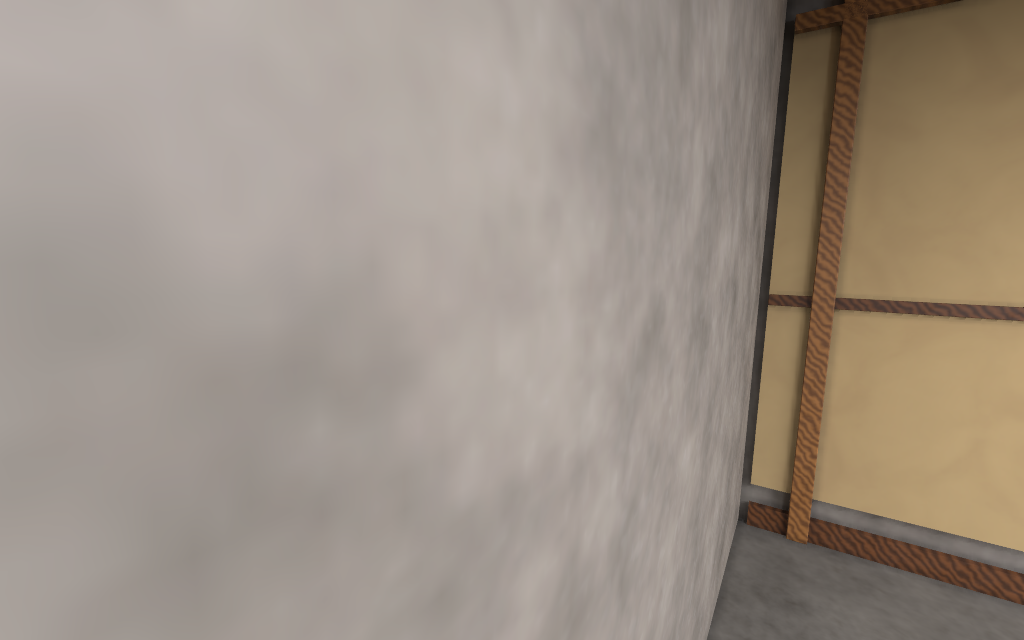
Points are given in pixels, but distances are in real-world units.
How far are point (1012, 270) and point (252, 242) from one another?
296.0cm

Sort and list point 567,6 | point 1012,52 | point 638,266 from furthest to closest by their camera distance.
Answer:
point 1012,52 → point 638,266 → point 567,6

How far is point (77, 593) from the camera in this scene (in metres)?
0.154

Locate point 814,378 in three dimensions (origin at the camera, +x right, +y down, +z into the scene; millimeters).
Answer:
(1599, 309, 2416)

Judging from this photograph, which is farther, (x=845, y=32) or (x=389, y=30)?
(x=845, y=32)

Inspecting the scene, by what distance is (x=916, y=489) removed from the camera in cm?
226.9

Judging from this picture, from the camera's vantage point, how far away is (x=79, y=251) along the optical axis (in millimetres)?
146

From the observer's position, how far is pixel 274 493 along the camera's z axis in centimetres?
21.0

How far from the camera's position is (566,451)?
489mm

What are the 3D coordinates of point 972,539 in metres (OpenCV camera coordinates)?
(2.226, 1.061, 2.209)

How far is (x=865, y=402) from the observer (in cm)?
234.6

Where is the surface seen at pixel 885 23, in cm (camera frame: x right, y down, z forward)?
(177.1, -140.6, 216.7)

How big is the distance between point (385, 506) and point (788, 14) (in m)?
3.133

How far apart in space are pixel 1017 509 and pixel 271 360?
3172 millimetres

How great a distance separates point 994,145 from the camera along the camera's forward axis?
2013 mm

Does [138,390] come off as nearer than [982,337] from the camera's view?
Yes

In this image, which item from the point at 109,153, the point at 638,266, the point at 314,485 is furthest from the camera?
the point at 638,266

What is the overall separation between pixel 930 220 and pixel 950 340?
0.572m

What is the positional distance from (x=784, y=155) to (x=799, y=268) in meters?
0.606

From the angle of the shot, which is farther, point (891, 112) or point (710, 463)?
point (891, 112)

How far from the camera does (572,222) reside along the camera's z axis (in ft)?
1.480

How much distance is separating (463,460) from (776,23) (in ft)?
8.233

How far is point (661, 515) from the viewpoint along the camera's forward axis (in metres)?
0.920
